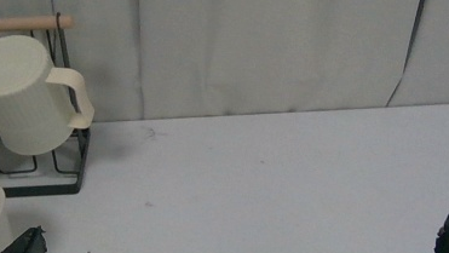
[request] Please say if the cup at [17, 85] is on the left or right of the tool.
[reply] From what I can see, left.
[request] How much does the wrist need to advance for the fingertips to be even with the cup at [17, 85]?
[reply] Approximately 303 millimeters.
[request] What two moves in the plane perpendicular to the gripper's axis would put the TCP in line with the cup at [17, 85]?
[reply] It's 154 millimeters left and 113 millimeters down in the gripper's frame.
